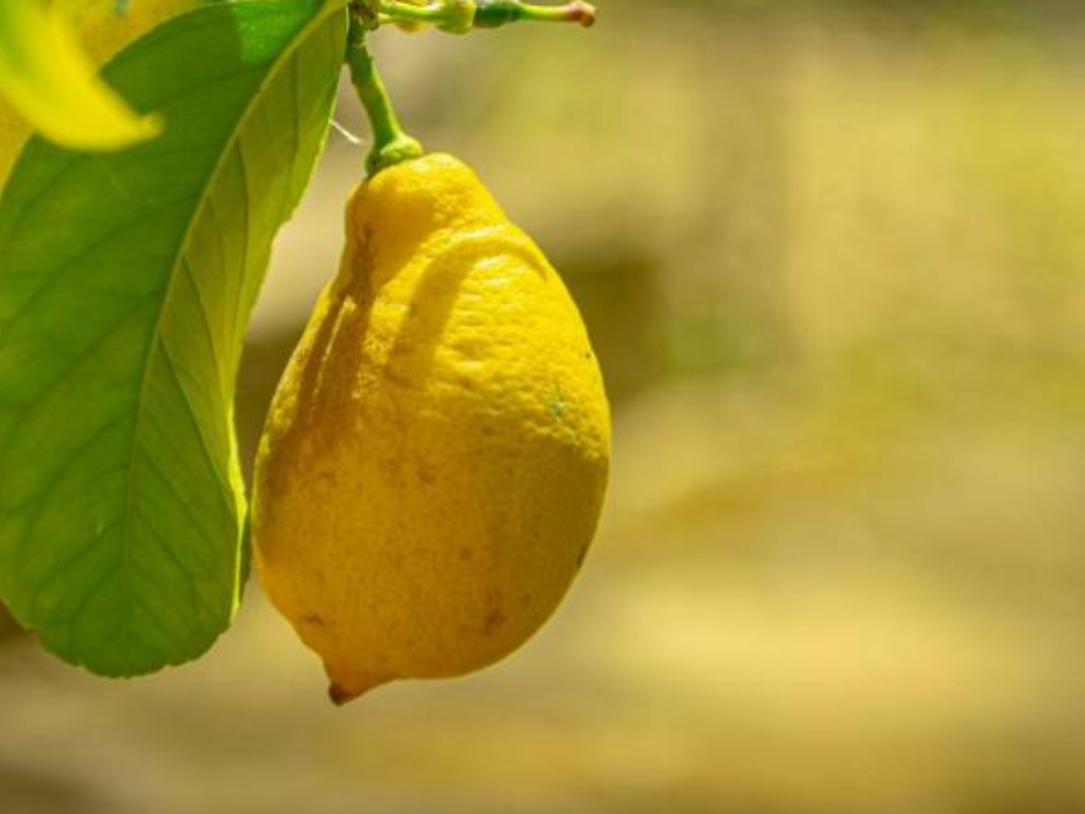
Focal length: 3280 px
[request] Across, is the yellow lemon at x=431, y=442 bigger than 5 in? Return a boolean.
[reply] false
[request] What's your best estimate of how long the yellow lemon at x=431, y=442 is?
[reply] around 3.2 in
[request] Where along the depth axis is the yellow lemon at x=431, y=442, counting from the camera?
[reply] around 20.6 in
